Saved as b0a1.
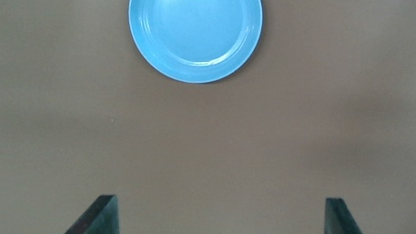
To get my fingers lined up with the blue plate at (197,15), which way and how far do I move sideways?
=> Estimate: 6.4 centimetres to the left.
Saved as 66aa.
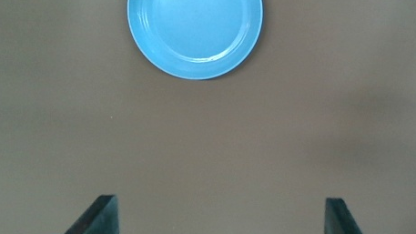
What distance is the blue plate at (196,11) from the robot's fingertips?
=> Distance is 41.0 centimetres.
